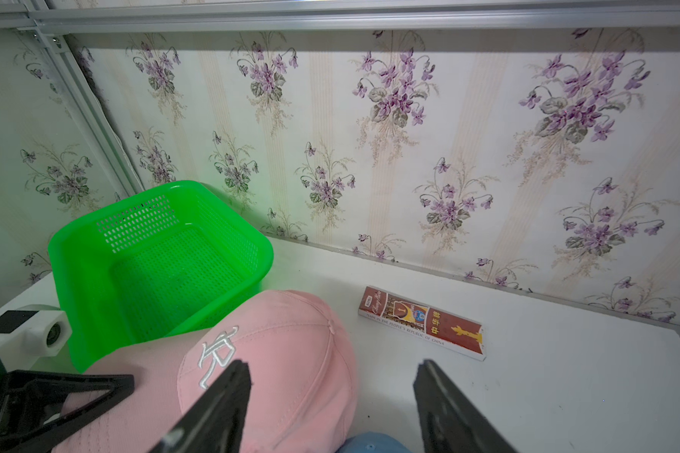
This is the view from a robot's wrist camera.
Q: The box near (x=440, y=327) — how far ahead of the fingertips along the approach axis?
A: 9.0 in
Q: is the box on the gripper's right side
Return a boolean.
A: true
